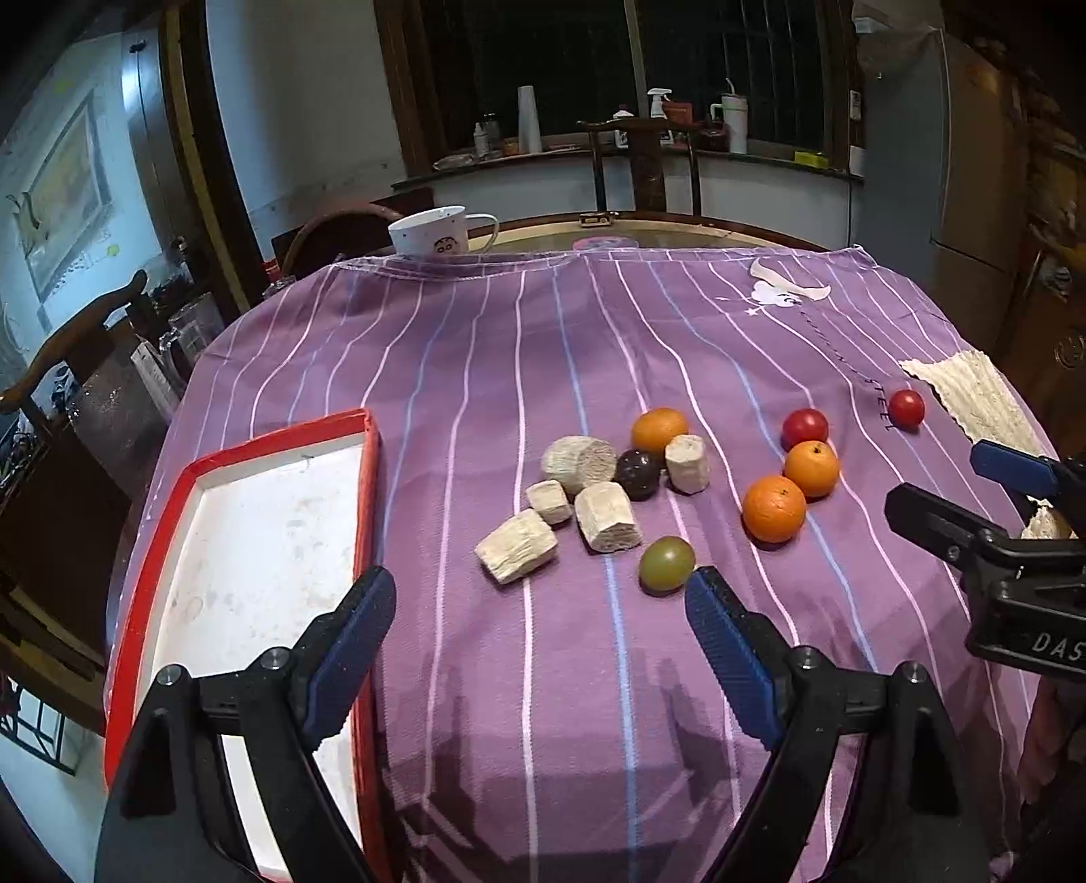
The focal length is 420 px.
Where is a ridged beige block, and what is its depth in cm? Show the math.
Pixel: (605, 513)
Endpoints: (594, 483), (617, 550)
Apparent size = √((617 − 594)² + (550 − 483)²) = 71 px
True size ≈ 3.6 cm
Distance from the camera = focal length × true size ÷ apparent size = 420 × 3.6 ÷ 71 = 21.3 cm
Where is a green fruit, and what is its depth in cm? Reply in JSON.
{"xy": [665, 565], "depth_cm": 18.2}
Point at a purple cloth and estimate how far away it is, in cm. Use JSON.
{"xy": [563, 734], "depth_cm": 14.8}
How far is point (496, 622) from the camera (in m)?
0.190
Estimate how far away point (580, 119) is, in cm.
119.1
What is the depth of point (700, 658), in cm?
16.4
